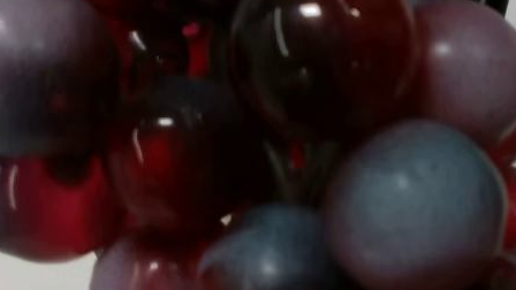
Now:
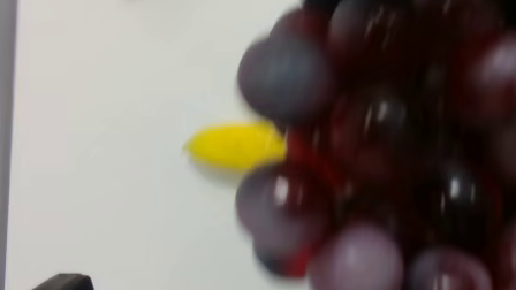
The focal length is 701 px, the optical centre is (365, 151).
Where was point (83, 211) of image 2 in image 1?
[67, 285]
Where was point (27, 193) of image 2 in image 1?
[7, 278]
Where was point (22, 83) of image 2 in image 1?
out of view
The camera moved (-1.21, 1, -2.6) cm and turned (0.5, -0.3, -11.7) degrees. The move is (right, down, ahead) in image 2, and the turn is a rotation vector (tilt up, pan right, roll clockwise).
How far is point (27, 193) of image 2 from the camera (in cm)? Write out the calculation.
Match in image 1: (7, 278)
Lens distortion: small
Corrected for the turn = (7, 278) rotated by (-0.5, 0.3, 11.7) degrees = (-8, 209)
Disparity in x = -8 - 27 = -35 px
Pixels from centre = -8 - 365 = -373 px
Depth = (focal length * move right - pixels from centre * move ahead) / disparity = (701 * (-1.21) - (-373) * (-2.6)) / (-35) = (-848.21 - 969.8) / (-35) = -1818.01 / (-35) = 51.9 cm
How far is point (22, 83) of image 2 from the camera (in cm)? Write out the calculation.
Match in image 1: out of view, so can't triangulate
Estimated depth ≈ 54.6 cm
